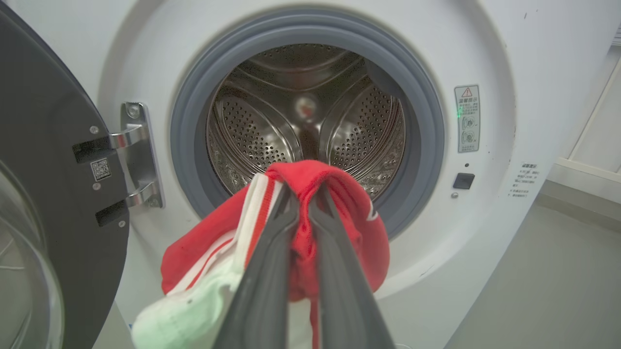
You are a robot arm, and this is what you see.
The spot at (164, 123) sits 28.1 centimetres from the camera.
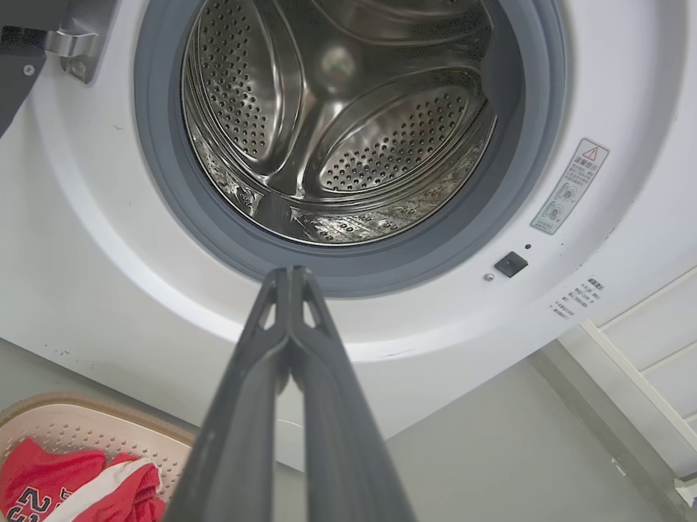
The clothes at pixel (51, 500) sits 33.8 centimetres from the camera.
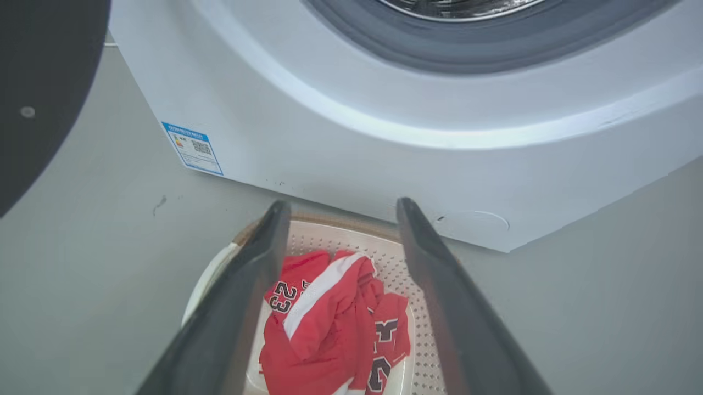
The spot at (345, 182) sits 41.1 centimetres from the camera.
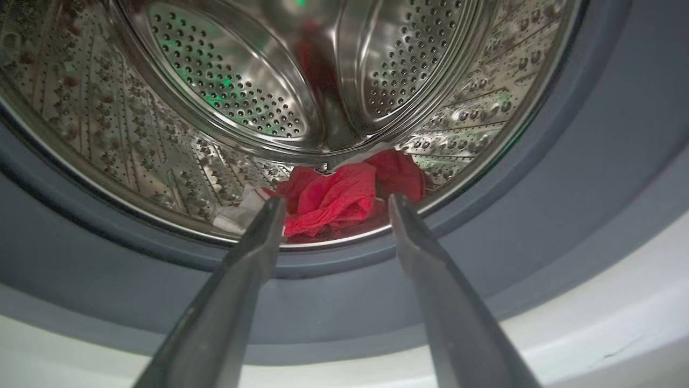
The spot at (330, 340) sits 15.4 centimetres from the camera.
